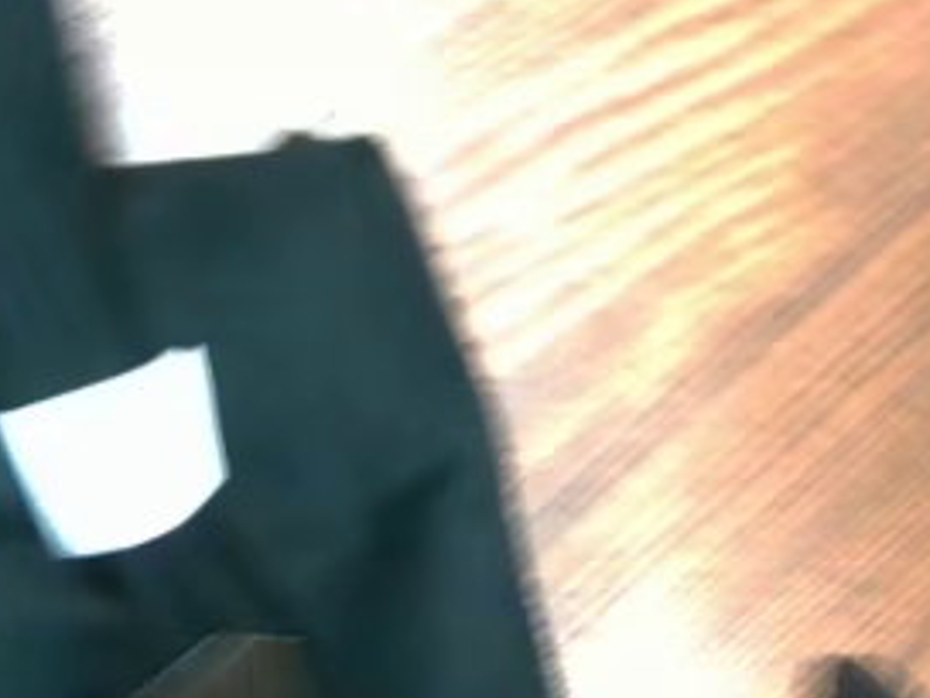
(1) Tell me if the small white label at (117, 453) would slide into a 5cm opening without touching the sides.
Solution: Yes
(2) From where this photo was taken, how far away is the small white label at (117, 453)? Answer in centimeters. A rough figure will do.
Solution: 18cm, roughly.
